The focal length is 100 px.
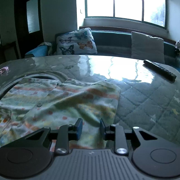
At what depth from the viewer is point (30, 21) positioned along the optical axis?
191.6 centimetres

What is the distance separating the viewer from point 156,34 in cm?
185.0

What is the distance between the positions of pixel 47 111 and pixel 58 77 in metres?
0.15

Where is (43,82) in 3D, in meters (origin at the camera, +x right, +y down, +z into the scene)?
(-0.145, -0.023, 0.296)

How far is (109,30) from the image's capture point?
1.75 meters

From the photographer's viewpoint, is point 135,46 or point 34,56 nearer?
point 34,56

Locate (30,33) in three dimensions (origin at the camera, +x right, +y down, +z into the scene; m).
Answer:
(-1.592, -1.544, 2.085)

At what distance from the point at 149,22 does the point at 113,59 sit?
250.8 cm

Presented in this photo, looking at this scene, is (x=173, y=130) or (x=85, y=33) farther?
(x=85, y=33)

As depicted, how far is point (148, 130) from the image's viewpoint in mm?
154

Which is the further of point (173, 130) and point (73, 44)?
point (73, 44)

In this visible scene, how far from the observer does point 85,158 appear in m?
0.05

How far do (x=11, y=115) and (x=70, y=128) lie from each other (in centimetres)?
18.8

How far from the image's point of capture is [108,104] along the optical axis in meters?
0.20

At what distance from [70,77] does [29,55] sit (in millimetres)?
1342

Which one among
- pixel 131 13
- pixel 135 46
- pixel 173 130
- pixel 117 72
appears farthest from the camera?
pixel 131 13

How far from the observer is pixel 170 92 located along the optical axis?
0.24 meters

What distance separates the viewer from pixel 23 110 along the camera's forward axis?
20.0 centimetres

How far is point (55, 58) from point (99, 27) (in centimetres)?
184.7

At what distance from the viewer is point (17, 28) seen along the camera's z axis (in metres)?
1.77

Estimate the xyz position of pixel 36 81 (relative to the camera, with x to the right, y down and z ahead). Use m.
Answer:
(-0.176, -0.031, 0.305)

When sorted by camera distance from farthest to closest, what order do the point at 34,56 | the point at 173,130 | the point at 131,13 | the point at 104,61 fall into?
the point at 131,13
the point at 34,56
the point at 104,61
the point at 173,130

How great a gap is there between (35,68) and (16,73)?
0.345ft
